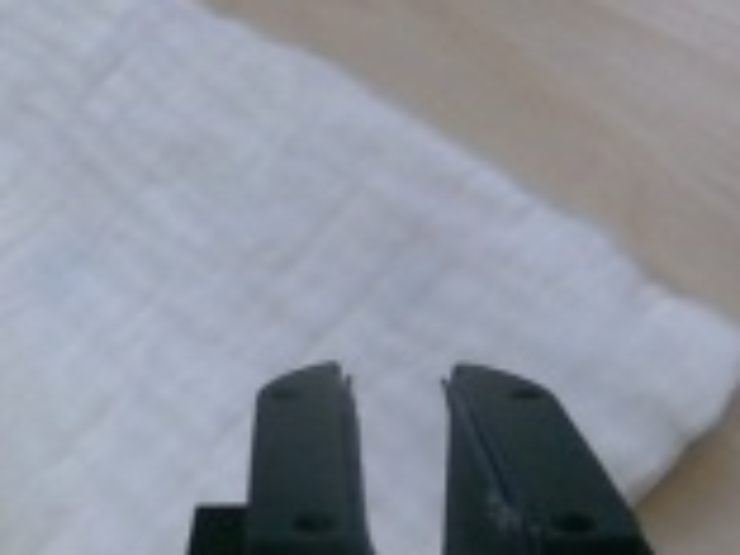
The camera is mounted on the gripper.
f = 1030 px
| point <125, 324> depth estimate | 206 millimeters. |
| point <713, 92> vs point <557, 343> closest | Point <557, 343>. |
| viewer distance to point <182, 163> | 235 millimeters. |
| point <690, 547> distance from lens | 156 millimeters. |
| Distance (point <410, 367>, point <125, 324>) | 60 millimeters. |
